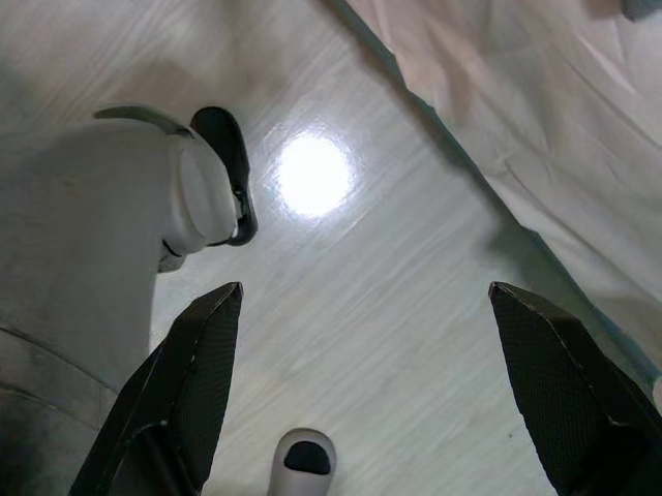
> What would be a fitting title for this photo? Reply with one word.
Floor
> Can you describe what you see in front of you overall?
I'm looking down at a pale, shiny floor with a wood-grain look and a bright reflection of a light on it. Pale, creased fabric with a bluish-green strip along its edge is on the right, and a large whitish object with a black part near its end is on the left. My dark gripper fingers reach in from the lower corners, and a small rounded grey and black object is at the bottom.
> Determine whether the point at (314, 193) is positioned farther from the camera than the bed sheet seen at (537, 114). (yes/no)
yes
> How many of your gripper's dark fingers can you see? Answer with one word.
Two
> How far apart, point to point, are the point at (236, 125) and the bed sheet seen at (537, 114)? In cm, please.
roughly 40 centimeters
